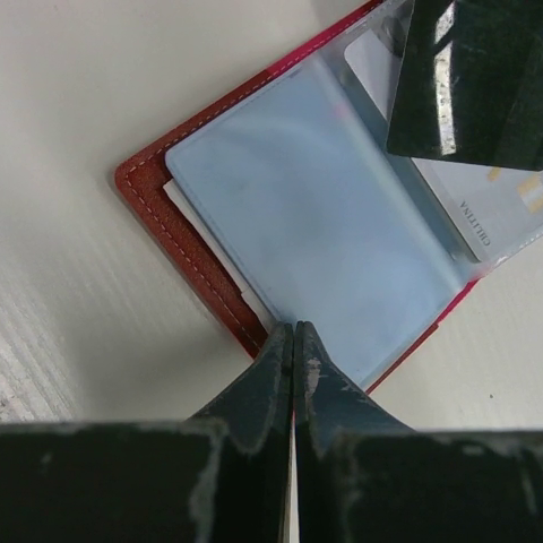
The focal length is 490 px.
[INFO] the grey credit card @ 501,203 left or right of hand: right
[INFO] remaining gripper advance to the grey credit card @ 501,203: 1.7 inches
[INFO] TCP to the black credit card @ 498,53 along tool axis: 2.2 inches
[INFO] the black credit card @ 498,53 sideways distance from gripper: right: 2.3 inches
